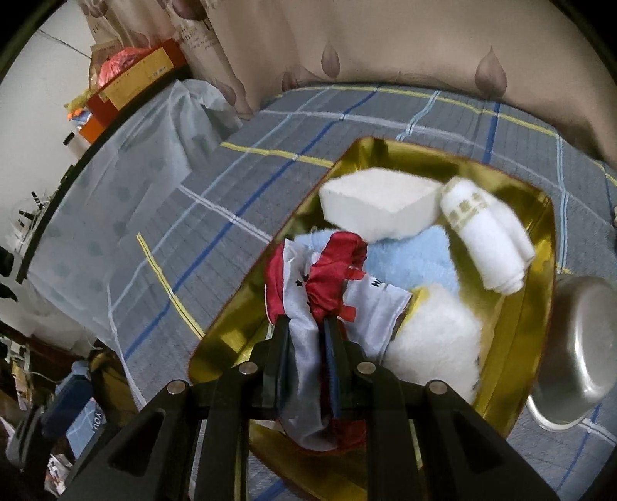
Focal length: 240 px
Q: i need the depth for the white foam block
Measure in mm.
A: roughly 135 mm
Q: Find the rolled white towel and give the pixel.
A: (486, 239)
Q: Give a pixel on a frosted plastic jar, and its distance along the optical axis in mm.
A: no frosted plastic jar in view
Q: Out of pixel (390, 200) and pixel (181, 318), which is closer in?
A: pixel (390, 200)
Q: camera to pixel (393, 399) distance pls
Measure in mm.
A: roughly 61 mm
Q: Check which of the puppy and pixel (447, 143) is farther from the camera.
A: not in view
